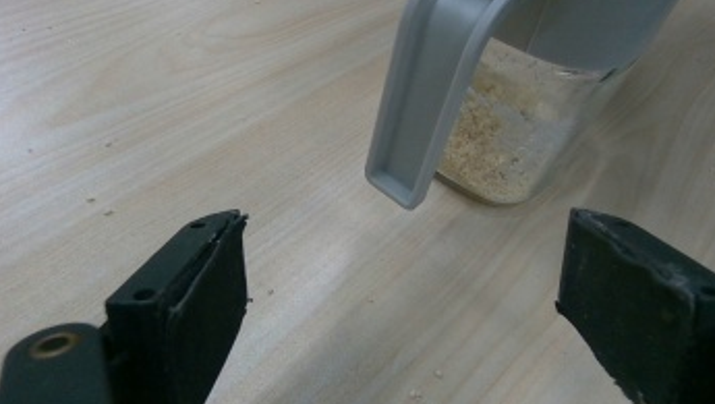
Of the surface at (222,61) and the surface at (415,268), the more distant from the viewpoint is the surface at (222,61).
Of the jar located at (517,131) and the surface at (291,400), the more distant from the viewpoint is the jar located at (517,131).
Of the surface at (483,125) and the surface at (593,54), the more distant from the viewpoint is the surface at (483,125).
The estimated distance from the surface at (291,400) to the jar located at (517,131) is 11.2 cm.
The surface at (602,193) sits 19.3 cm from the camera.
